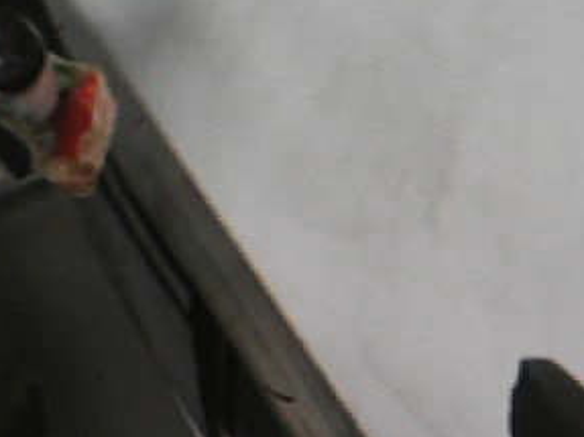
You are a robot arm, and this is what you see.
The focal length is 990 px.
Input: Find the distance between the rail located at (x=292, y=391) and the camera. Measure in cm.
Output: 29.7 cm
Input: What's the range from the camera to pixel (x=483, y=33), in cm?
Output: 27.3 cm
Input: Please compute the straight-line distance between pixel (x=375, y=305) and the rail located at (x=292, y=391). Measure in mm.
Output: 37 mm
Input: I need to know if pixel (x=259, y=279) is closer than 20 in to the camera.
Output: yes
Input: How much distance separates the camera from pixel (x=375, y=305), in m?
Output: 0.286 m
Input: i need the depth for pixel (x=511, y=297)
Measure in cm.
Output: 26.1 cm
